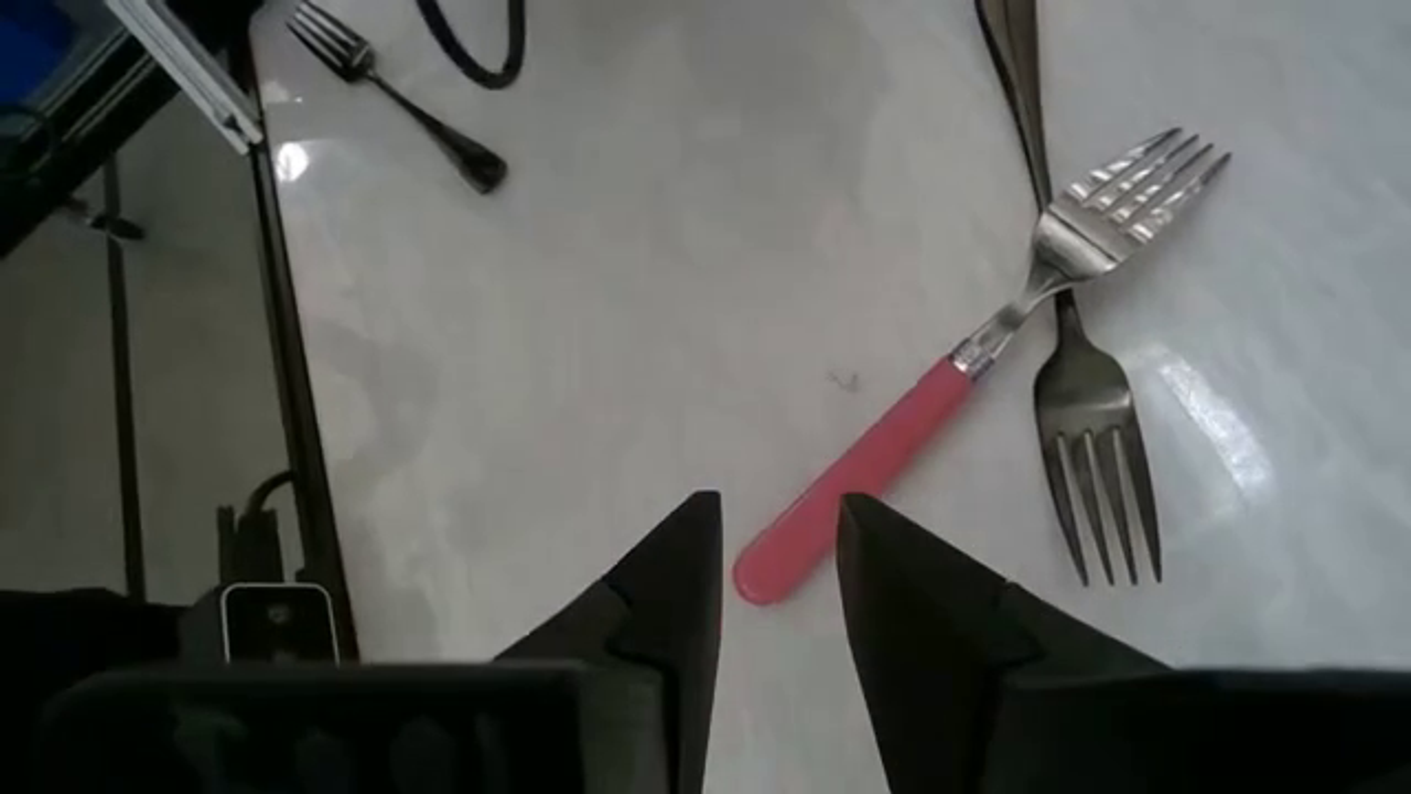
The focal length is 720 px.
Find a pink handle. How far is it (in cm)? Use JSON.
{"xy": [790, 548], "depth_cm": 22.9}
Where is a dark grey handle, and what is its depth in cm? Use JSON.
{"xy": [477, 162], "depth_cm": 33.7}
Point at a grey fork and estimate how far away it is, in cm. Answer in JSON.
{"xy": [340, 47], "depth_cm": 40.8}
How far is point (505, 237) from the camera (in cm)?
32.3
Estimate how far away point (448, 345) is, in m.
0.322
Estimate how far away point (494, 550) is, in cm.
28.4
